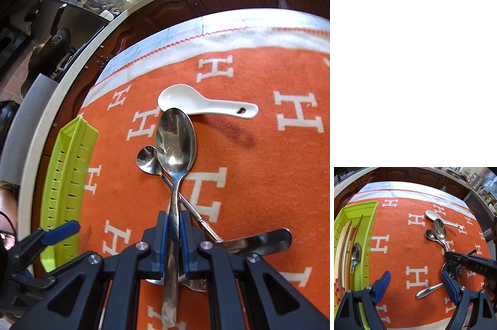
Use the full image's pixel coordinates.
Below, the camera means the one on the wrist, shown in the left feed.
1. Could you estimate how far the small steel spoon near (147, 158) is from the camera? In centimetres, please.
The camera is 16 cm from the small steel spoon near (147, 158).
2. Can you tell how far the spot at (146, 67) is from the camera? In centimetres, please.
Around 24 cm.
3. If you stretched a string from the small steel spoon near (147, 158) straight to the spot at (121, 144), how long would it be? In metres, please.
Just about 0.07 m.
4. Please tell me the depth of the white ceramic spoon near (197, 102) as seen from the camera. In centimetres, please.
Somewhere near 14 cm.
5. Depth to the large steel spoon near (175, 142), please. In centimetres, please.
About 14 cm from the camera.
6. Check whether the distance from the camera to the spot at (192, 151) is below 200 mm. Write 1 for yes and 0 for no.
1
